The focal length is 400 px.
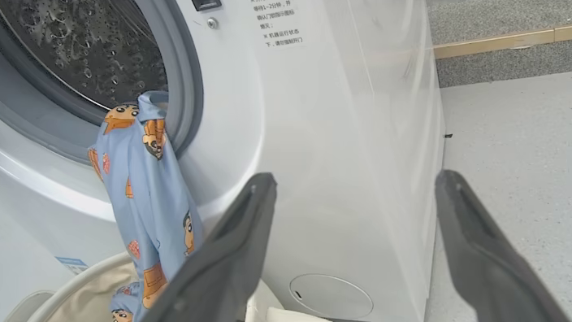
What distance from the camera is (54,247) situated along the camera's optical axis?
0.724 metres

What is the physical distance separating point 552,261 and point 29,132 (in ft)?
2.354

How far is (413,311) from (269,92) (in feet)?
1.114

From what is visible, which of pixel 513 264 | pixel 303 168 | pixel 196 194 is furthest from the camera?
pixel 196 194

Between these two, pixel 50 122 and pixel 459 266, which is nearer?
pixel 459 266

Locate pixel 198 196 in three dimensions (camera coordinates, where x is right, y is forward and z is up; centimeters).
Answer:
(-10.3, 50.8, -4.1)

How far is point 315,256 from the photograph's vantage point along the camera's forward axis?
478mm

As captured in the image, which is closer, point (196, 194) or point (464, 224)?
point (464, 224)

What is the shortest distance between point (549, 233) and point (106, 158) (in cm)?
62.4

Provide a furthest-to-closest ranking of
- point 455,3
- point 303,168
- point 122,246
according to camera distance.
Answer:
point 455,3
point 122,246
point 303,168

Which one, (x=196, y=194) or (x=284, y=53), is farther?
(x=196, y=194)

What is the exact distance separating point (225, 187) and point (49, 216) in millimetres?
321

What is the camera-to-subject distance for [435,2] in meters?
1.052

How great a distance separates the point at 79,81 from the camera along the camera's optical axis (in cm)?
57.3

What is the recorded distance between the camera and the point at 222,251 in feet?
0.280

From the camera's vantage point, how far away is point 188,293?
0.077 meters

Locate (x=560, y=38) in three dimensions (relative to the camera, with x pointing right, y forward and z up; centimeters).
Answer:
(60.9, 78.6, 27.1)

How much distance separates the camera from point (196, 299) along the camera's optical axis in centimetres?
7.6

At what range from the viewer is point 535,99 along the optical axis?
807mm

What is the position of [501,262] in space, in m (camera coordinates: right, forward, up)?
(0.042, 0.075, -0.020)

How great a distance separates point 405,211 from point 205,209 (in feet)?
0.789

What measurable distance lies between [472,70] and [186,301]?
983 mm

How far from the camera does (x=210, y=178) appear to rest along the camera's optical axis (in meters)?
0.477
